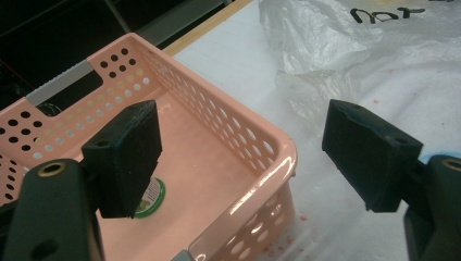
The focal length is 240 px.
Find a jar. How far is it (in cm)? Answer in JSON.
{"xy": [152, 197], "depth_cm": 20.6}
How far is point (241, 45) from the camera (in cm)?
35.2
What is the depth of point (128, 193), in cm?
7.9
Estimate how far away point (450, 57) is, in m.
0.213
